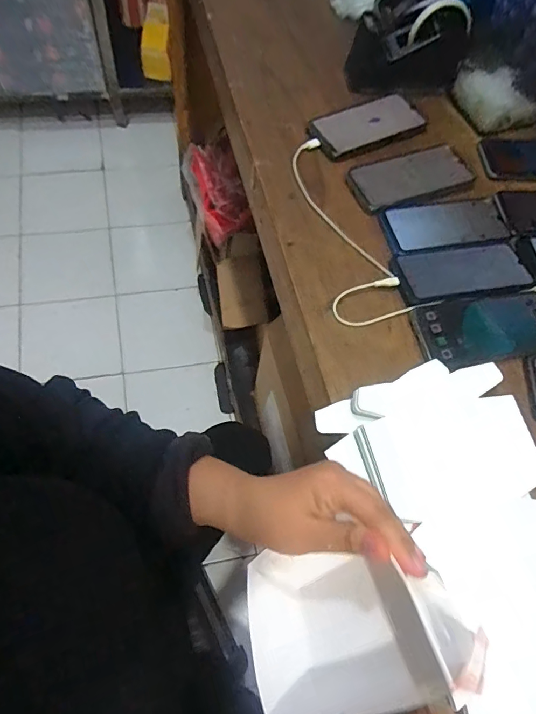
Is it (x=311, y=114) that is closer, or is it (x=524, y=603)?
(x=524, y=603)

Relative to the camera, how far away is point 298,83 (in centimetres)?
71.8

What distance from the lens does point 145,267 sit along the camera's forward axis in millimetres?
1546

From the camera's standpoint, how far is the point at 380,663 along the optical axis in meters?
0.25

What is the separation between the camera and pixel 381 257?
0.56 m

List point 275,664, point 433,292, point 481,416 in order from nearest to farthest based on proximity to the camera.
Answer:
point 275,664
point 481,416
point 433,292

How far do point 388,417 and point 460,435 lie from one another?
0.08 meters

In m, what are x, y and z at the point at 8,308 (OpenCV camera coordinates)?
(-0.841, -0.140, 1.394)

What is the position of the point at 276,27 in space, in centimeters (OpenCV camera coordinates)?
(1.1, -50.9, 77.7)

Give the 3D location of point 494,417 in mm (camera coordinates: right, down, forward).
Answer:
(240, 70, 458)

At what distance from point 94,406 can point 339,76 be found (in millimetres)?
666

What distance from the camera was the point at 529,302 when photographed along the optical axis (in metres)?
0.54

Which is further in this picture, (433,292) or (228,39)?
(228,39)

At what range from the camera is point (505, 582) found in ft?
1.22

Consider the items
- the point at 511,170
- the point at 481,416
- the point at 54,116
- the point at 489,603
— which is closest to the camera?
the point at 489,603

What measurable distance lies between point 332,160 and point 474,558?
547 mm

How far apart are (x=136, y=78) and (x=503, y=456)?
209.9cm

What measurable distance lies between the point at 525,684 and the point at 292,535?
0.26 m

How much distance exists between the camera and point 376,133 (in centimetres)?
68.5

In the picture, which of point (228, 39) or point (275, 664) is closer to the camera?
point (275, 664)

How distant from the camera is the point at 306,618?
0.29 meters

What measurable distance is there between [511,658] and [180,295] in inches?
52.78

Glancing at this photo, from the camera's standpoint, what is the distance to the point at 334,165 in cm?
65.8
